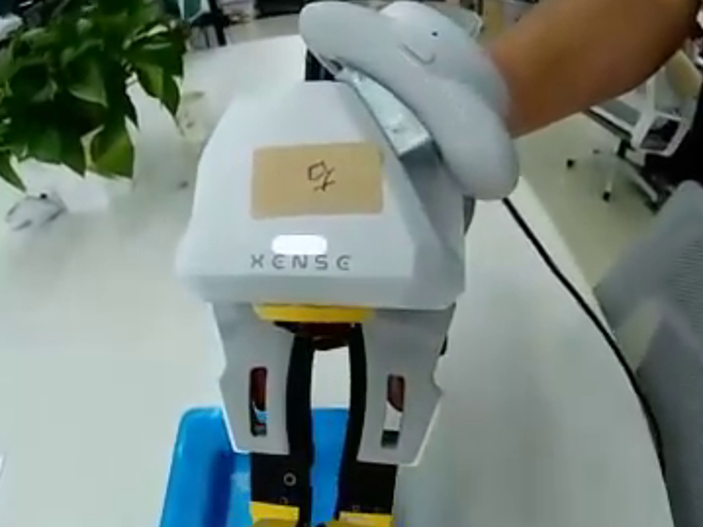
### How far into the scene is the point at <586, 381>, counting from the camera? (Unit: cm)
30 centimetres

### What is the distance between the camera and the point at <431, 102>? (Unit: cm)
8 centimetres

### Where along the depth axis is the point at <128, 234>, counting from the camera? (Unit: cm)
48 centimetres

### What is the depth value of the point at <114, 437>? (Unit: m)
0.27 metres

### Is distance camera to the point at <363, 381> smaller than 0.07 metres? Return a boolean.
false

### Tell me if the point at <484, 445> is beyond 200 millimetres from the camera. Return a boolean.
true

